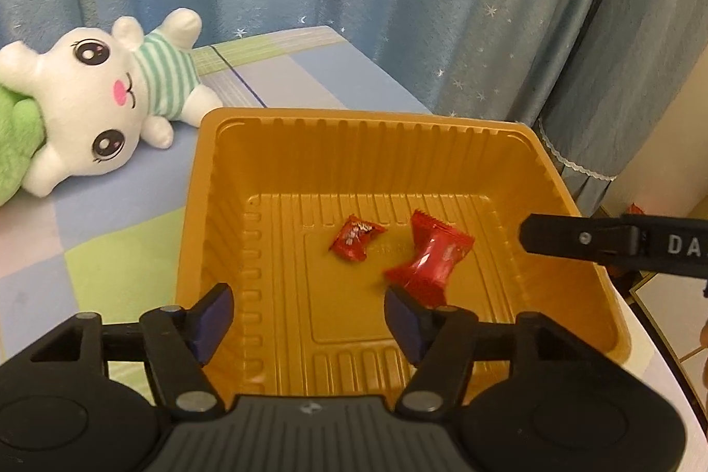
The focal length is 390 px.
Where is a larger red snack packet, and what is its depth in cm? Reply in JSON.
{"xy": [431, 266], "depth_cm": 24.1}
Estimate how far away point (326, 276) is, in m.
0.264
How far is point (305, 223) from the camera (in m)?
0.290
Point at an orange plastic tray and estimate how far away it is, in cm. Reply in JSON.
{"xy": [579, 284], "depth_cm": 22.2}
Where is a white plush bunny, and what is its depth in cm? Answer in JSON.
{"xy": [108, 98], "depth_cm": 25.8}
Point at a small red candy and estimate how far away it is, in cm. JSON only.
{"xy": [355, 236], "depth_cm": 26.7}
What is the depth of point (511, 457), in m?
0.043
